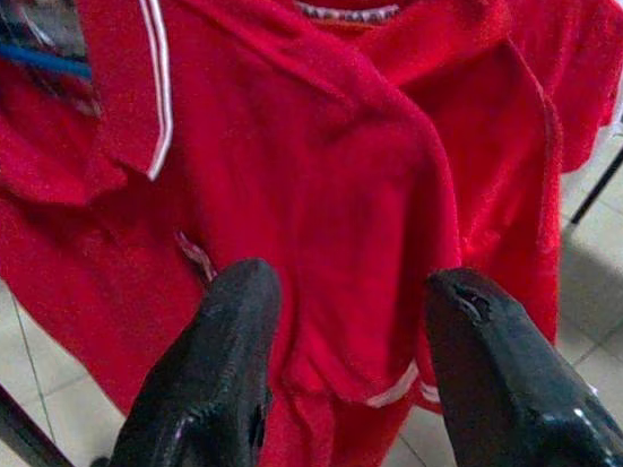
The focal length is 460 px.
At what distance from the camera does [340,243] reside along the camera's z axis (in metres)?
0.260

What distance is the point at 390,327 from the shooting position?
0.276 m

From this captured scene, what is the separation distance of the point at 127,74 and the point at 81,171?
79 millimetres

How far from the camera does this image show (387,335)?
27.9cm

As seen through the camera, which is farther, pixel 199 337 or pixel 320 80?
pixel 320 80

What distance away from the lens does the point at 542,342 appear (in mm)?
69

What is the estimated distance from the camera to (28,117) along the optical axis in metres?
0.257

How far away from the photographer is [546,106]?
9.53 inches

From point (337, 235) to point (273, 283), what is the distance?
16.8 cm

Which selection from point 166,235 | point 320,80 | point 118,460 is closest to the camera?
point 118,460

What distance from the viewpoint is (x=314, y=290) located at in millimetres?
281

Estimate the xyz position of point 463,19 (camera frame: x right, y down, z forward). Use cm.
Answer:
(7.7, -10.8, 23.5)

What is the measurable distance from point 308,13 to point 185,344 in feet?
0.696

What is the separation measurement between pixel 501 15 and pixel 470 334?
0.214 metres

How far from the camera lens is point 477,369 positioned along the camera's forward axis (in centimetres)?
7.2

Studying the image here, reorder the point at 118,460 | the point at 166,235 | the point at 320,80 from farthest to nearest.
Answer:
the point at 166,235 > the point at 320,80 > the point at 118,460

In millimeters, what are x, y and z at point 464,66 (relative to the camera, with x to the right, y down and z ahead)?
(81, -88, 245)

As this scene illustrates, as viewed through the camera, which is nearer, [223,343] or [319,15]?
[223,343]

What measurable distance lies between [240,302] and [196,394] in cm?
1.9

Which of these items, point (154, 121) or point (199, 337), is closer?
point (199, 337)

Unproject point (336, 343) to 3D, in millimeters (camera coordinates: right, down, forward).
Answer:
(16, 70, 292)

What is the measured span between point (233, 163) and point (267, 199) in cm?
2.8

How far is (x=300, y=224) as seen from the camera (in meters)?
0.262
